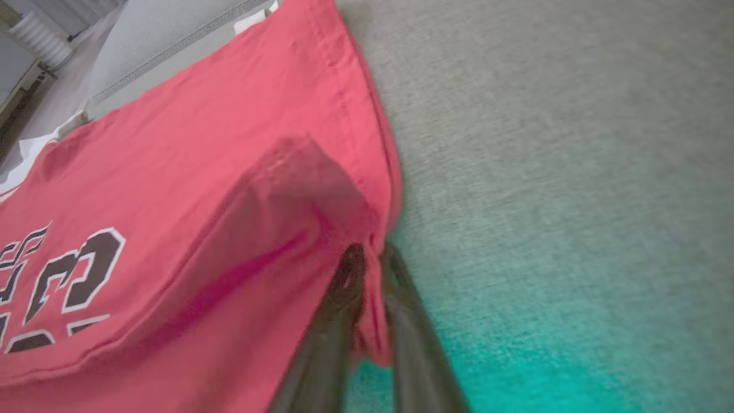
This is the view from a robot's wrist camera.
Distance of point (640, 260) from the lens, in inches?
3.1 in

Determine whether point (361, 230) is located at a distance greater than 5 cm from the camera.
yes

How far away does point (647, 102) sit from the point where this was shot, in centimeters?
9.4 cm

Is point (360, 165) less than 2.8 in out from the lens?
no

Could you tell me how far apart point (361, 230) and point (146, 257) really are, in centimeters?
10.1 cm

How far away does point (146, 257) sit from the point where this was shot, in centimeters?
12.6 cm

